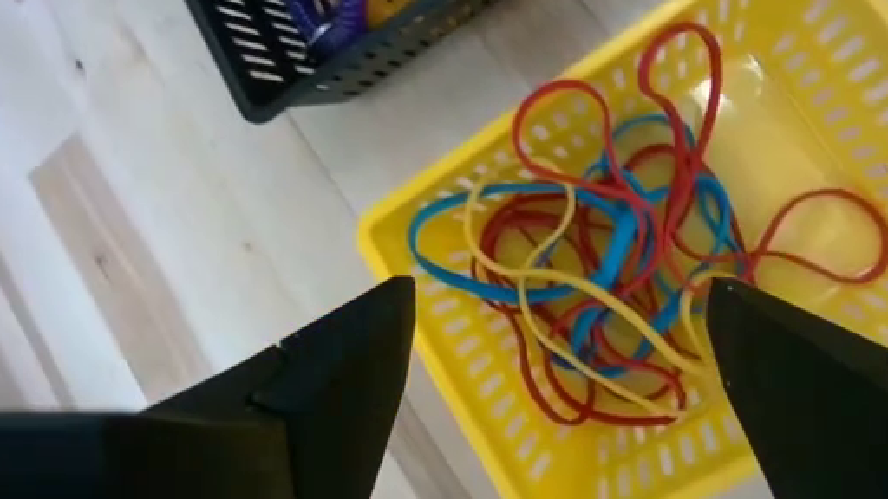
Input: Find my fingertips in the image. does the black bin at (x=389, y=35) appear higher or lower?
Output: Higher.
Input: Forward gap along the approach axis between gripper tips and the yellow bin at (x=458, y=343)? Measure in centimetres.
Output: 5.0
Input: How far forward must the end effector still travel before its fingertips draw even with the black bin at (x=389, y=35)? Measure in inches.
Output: 3.3
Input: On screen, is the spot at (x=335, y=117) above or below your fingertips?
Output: Above.
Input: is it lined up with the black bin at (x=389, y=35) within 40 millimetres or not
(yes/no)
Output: No.
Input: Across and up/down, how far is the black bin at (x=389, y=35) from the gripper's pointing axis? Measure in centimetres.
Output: left 4.7, up 4.3
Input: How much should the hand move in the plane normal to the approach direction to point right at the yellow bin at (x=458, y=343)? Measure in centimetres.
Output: left 2.6, down 4.5
